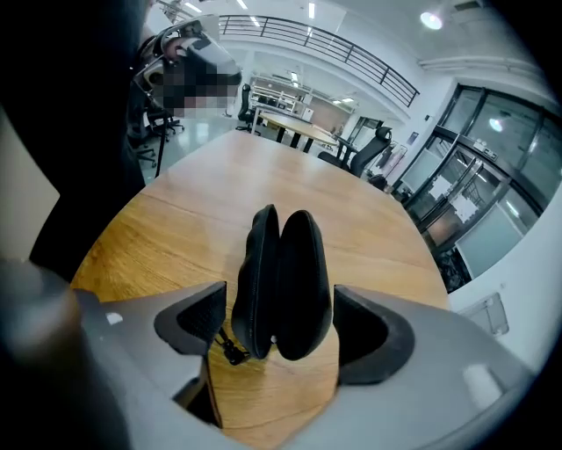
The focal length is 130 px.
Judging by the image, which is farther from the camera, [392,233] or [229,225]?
[392,233]

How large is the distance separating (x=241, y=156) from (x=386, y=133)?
167.0 centimetres

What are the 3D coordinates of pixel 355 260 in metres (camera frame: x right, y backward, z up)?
(0.141, -0.218, -0.073)

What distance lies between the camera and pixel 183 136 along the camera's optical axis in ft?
7.077

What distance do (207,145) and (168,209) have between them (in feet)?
0.897

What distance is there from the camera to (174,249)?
0.451 feet

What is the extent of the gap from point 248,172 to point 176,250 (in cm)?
22.8

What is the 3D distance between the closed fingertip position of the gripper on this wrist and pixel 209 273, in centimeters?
7.6

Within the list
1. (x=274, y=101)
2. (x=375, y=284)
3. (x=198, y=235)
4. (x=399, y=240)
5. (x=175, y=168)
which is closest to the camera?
(x=198, y=235)

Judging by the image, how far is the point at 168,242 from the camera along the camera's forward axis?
140mm

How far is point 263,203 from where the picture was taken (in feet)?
0.798

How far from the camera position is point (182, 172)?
233mm

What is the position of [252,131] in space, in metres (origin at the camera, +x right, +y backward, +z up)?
(-0.569, -2.631, 2.004)

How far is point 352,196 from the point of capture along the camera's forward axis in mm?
404

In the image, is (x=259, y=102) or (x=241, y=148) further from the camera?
(x=259, y=102)

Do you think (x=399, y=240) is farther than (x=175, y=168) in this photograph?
Yes

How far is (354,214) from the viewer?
329 millimetres

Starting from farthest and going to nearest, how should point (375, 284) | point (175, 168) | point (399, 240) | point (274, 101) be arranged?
point (274, 101) → point (399, 240) → point (175, 168) → point (375, 284)

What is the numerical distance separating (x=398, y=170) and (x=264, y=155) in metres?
4.811

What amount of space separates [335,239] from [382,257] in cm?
13.7

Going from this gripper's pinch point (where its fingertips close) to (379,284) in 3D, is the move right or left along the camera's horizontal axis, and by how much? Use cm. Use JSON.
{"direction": "right", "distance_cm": 19.6}

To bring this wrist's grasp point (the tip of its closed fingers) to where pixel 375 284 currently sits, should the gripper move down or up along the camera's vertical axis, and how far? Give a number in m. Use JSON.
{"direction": "down", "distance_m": 0.061}

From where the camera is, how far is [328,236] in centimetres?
23.8

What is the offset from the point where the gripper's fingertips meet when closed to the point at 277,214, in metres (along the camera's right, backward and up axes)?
(0.007, -0.129, 0.065)

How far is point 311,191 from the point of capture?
331 mm

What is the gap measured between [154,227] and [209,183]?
0.425 ft

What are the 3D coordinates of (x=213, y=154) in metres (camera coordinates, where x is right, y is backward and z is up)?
(-0.172, -0.316, 0.179)
